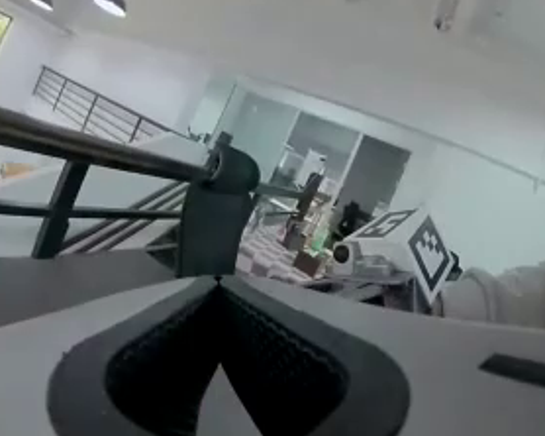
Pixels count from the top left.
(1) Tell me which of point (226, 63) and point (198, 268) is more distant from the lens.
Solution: point (226, 63)
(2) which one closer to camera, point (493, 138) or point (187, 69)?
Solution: point (493, 138)
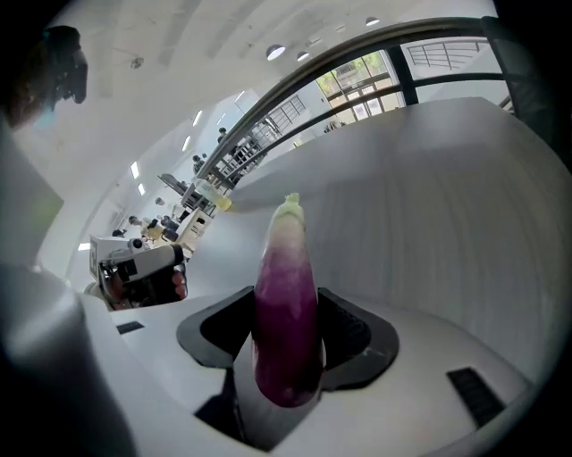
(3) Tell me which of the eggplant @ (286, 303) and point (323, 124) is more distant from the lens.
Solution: point (323, 124)
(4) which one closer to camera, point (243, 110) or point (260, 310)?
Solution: point (260, 310)
